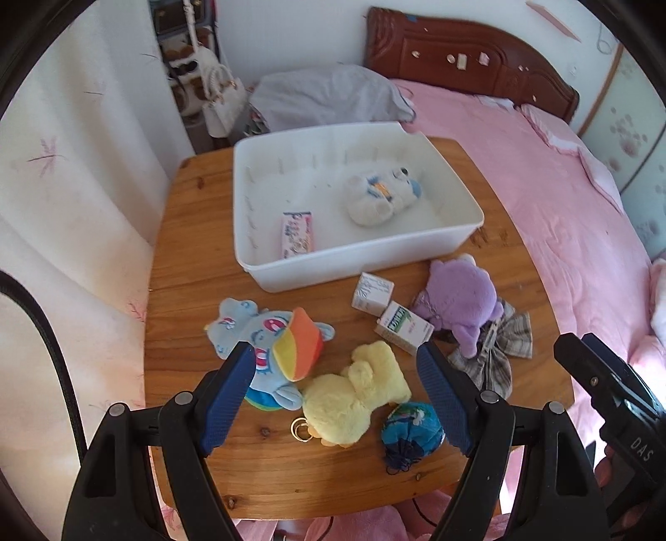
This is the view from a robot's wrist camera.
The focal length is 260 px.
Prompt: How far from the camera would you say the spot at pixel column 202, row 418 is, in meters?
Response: 0.063 m

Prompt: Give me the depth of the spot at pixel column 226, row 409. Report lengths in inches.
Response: 3.0 in

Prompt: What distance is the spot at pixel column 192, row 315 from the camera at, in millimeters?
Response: 288 mm

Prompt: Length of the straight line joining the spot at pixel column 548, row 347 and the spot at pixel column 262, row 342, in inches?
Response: 15.8 in

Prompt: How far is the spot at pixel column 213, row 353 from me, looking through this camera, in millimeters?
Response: 268 mm

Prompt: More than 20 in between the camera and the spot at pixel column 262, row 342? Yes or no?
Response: no

